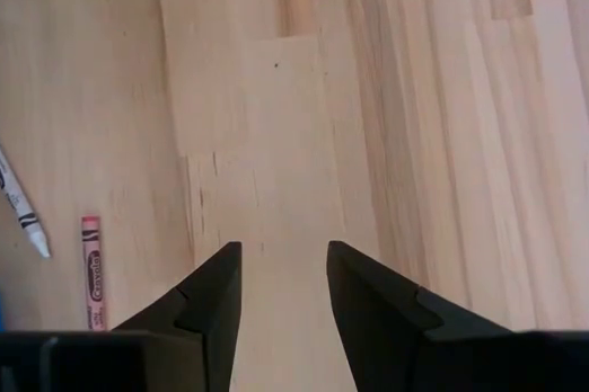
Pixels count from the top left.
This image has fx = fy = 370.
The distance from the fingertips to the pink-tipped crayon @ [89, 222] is 149 millimetres.
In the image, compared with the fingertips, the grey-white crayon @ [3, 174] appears higher.
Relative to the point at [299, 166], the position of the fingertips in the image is lower.
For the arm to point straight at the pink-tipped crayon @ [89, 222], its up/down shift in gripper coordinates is 36 millimetres down.
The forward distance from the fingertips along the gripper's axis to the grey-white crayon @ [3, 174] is 105 millimetres.
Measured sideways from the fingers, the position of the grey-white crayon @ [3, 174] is 156 millimetres left.
